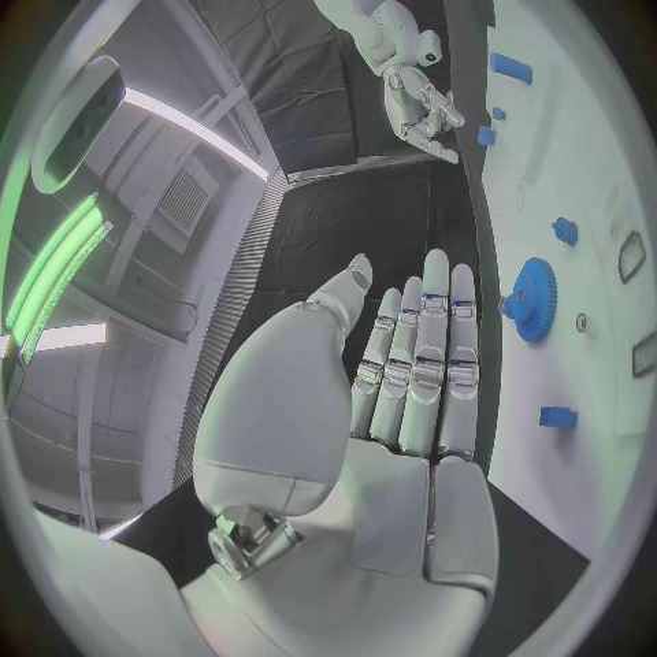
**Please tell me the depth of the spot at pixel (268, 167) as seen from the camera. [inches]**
Roughly 67.5 inches.

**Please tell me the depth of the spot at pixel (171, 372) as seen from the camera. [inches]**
Roughly 51.5 inches.

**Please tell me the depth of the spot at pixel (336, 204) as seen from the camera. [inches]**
Roughly 40.5 inches.

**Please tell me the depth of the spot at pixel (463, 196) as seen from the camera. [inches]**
Roughly 26.7 inches.

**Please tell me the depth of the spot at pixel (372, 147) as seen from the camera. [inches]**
Roughly 38.8 inches.

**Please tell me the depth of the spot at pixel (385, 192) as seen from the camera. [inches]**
Roughly 35.1 inches.

